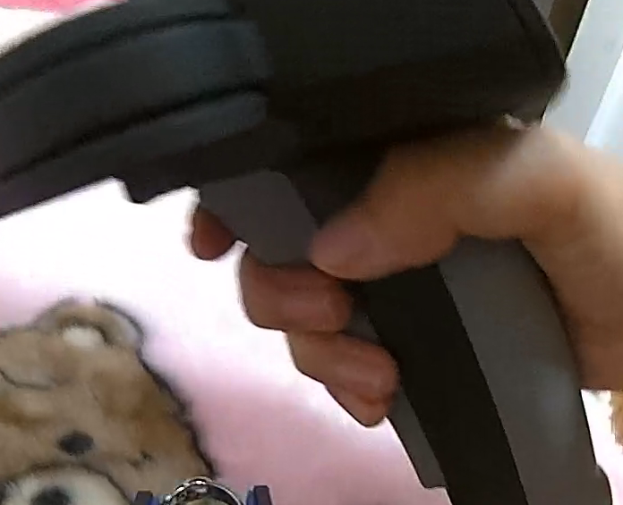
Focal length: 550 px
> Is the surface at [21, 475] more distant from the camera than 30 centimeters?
No
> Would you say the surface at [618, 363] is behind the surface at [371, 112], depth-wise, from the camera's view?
Yes
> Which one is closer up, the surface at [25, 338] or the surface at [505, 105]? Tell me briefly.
Closer: the surface at [505, 105]
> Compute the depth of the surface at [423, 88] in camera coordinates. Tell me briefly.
Looks like 7.0 centimeters.
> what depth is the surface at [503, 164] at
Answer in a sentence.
Its depth is about 8.4 centimeters.
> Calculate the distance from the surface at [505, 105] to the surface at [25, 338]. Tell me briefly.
About 19.9 centimeters, straight-line.
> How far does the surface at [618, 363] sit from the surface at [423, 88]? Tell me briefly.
Around 8.8 centimeters.
